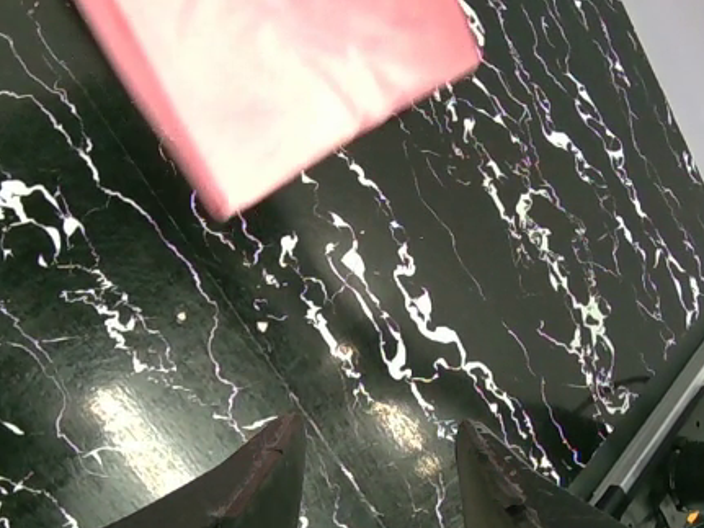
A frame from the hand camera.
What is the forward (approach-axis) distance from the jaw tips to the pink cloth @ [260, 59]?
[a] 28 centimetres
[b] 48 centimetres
a
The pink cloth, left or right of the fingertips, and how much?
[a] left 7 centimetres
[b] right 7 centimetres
a
